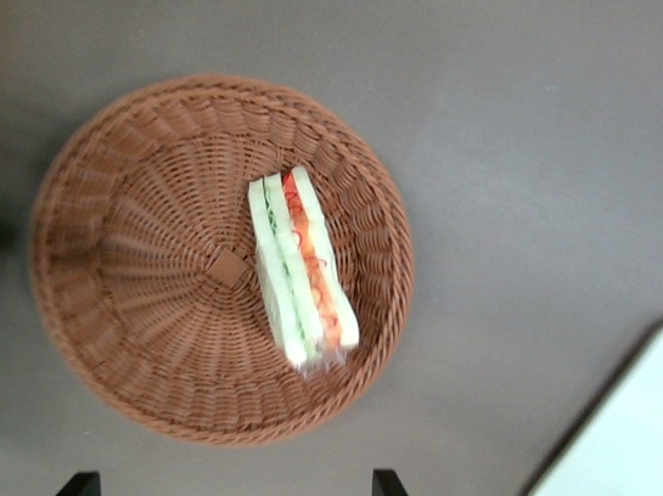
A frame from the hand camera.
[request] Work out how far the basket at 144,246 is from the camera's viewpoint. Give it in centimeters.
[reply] Around 38.7 cm.
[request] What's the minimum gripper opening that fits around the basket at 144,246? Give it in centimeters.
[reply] Around 28.5 cm.
